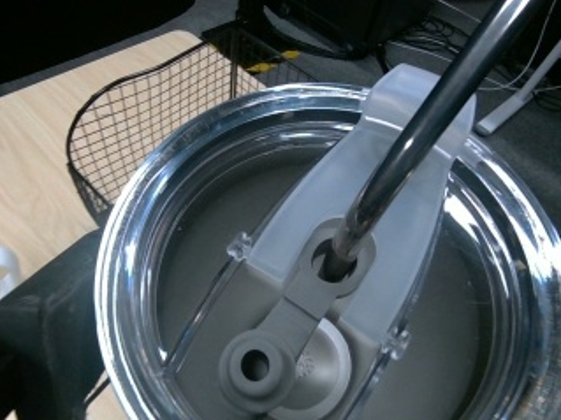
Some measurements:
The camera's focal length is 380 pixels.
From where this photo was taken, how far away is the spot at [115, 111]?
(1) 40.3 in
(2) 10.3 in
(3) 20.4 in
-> 3
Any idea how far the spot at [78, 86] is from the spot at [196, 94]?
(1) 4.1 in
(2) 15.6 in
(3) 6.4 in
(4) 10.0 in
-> 3
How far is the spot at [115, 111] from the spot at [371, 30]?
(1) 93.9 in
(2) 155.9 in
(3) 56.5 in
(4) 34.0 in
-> 3
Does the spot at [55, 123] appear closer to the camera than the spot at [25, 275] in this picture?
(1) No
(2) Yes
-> 1
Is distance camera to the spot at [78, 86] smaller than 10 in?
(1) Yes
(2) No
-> 2
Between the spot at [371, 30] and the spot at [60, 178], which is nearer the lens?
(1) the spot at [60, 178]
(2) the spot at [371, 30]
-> 1
